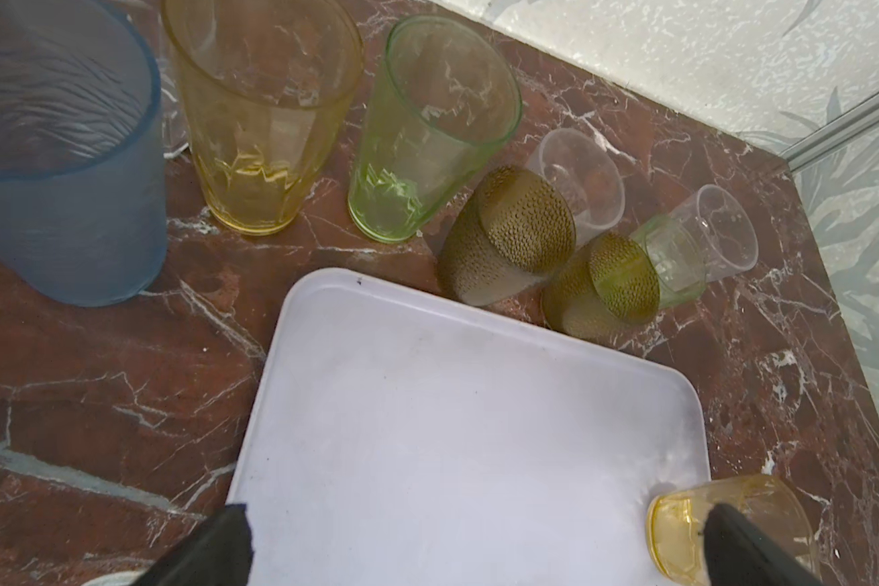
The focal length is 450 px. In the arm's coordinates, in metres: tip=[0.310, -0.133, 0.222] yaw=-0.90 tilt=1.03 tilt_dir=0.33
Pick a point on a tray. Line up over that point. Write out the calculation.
Tray: at (452, 431)
Going straight down, the gripper lands at: (305, 524)
Gap right in the picture ≈ 0.090 m
Gap up in the picture ≈ 0.054 m
Picture right, in the arm's axes = (cos(yaw), sin(yaw)) = (cos(-0.90), sin(-0.90)) = (0.622, -0.783)
Picture up, in the arm's axes = (-sin(yaw), cos(yaw)) = (0.783, 0.622)
Move = gap right · picture right + gap up · picture up = 0.090 · (0.622, -0.783) + 0.054 · (0.783, 0.622) = (0.098, -0.037) m
New position = tip + move = (0.310, -0.133) + (0.098, -0.037) = (0.408, -0.170) m
Length of the move = √(0.098² + (-0.037)²) = 0.105 m
Already lined up (within 0.02 m)? 0.105 ≥ 0.02, so no
